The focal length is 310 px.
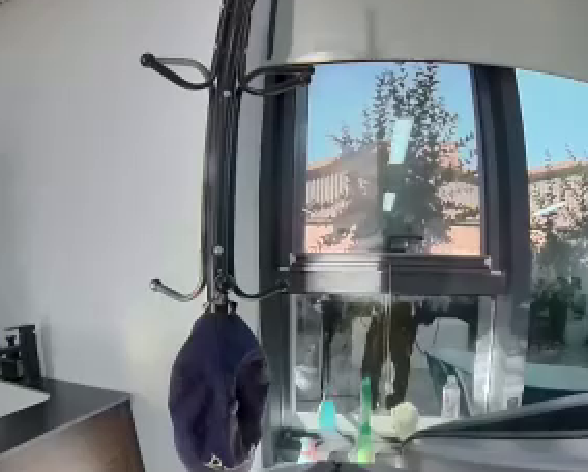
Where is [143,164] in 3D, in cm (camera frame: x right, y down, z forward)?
(-39.1, -19.7, 80.9)

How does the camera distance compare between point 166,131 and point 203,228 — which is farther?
point 166,131

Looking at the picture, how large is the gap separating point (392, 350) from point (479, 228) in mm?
493

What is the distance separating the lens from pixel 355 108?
1.021 metres

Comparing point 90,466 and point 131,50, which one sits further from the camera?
point 131,50

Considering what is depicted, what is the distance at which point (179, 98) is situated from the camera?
82.1cm

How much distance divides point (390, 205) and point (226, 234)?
63.2 cm

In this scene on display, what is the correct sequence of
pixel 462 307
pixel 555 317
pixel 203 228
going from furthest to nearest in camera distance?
pixel 462 307, pixel 555 317, pixel 203 228

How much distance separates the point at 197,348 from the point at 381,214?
0.746 meters

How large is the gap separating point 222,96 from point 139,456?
34.91 inches

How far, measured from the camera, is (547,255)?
0.738 m

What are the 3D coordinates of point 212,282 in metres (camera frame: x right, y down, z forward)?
(-0.115, 0.062, 0.431)

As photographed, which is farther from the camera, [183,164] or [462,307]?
[462,307]

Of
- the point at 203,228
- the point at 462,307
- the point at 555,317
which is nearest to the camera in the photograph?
the point at 203,228

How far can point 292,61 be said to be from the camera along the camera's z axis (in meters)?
0.998

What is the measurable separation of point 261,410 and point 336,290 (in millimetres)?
585

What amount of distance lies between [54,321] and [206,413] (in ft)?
2.617

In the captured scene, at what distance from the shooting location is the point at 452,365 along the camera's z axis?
0.899 m

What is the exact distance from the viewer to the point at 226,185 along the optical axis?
0.462 m

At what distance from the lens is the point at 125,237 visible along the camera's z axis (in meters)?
0.785

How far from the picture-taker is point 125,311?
2.460ft

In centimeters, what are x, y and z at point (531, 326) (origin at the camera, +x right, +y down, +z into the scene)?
(67.6, 22.8, 71.8)

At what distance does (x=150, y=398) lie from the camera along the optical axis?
699 millimetres
